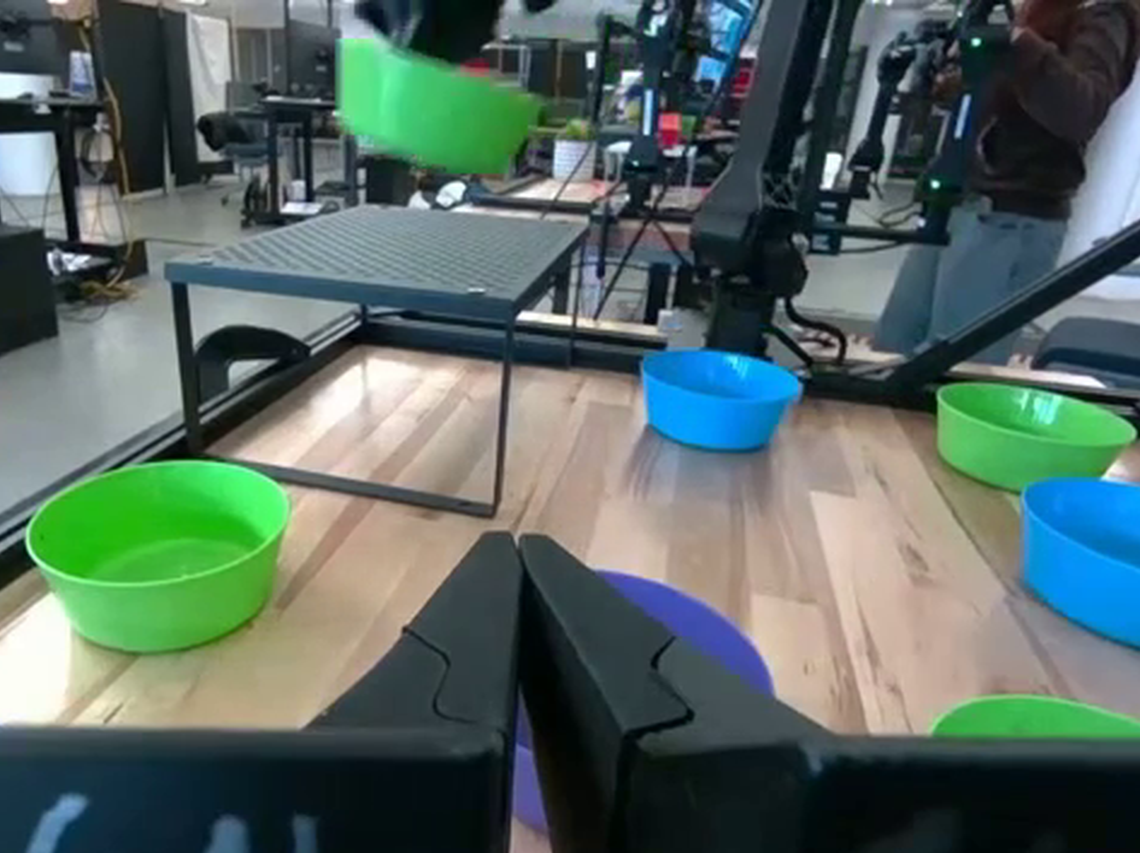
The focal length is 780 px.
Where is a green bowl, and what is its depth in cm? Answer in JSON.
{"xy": [153, 540], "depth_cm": 41.9}
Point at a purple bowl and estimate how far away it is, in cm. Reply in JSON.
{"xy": [721, 630], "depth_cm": 30.7}
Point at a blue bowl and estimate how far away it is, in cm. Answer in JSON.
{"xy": [1133, 606], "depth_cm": 37.1}
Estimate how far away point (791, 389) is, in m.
0.601
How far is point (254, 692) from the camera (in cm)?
32.9
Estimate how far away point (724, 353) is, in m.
0.662
